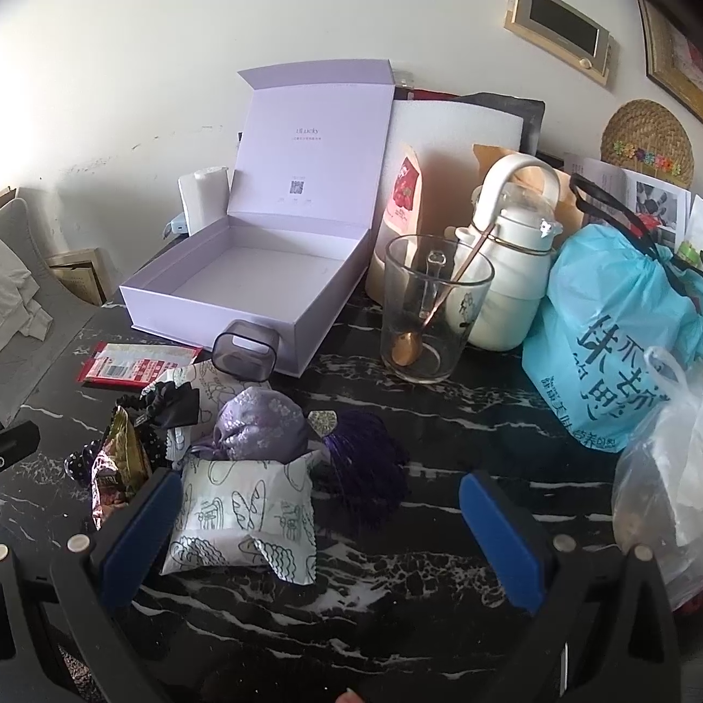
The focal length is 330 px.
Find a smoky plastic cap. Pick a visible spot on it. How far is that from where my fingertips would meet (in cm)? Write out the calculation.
Where the fingertips would meet: pixel (323, 465), depth ≈ 12.9 cm
Smoky plastic cap: pixel (247, 355), depth ≈ 24.0 cm
Forward = object depth - fingertip depth = 24.0 - 12.9 = 11.1 cm
Right of the fingertips ≈ -5.5 cm
Down from the fingertips ≈ -5.1 cm
Total distance = √(forward² + right² + down²) = √(11.1² + (-5.5)² + (-5.1)²) = 13.4 cm
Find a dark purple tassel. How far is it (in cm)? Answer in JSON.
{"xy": [366, 465], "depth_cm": 20.7}
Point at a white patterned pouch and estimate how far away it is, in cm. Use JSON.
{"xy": [242, 514], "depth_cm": 16.4}
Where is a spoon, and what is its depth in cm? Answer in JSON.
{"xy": [431, 314], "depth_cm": 23.0}
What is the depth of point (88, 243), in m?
0.793
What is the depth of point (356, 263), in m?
0.380
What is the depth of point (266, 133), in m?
0.399
